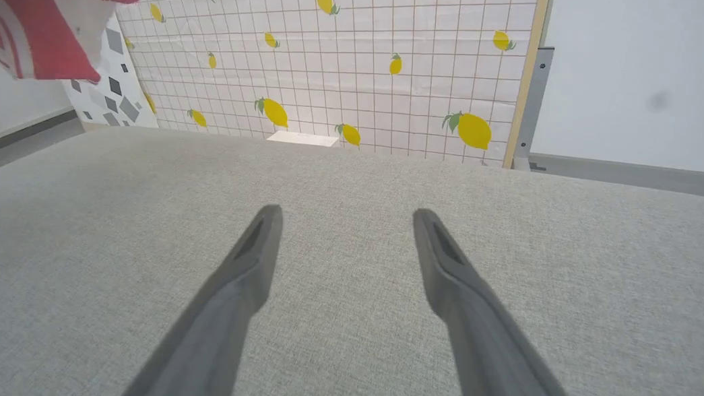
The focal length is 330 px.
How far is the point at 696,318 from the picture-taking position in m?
0.200

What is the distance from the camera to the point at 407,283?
0.228 m

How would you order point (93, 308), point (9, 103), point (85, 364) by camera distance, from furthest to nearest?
point (9, 103) > point (93, 308) > point (85, 364)

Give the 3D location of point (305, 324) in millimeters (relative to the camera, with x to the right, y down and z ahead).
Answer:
(-28, 78, 205)

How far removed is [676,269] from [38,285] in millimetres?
469

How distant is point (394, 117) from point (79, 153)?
69.2 centimetres

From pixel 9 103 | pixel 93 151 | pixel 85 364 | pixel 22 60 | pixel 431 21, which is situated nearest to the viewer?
pixel 85 364

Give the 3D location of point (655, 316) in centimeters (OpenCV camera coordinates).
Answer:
(18.1, 7.1, 20.2)

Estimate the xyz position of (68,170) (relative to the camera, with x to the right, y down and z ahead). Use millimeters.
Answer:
(-365, -35, 403)

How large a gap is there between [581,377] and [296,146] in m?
0.366

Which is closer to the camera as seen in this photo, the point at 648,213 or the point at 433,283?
the point at 433,283

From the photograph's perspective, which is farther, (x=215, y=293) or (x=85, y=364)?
(x=85, y=364)

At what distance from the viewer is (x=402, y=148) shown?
2.992 ft

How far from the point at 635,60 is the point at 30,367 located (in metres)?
1.153

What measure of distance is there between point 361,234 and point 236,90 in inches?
36.49

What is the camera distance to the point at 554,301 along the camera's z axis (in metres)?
0.213

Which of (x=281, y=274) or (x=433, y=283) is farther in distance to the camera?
(x=281, y=274)

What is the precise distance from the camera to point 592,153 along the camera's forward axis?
0.944 m

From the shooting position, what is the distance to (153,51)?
41.93 inches

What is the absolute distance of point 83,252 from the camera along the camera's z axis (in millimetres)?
268

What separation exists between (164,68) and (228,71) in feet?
0.925

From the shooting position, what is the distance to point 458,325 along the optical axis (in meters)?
0.076

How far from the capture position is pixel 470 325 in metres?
0.073
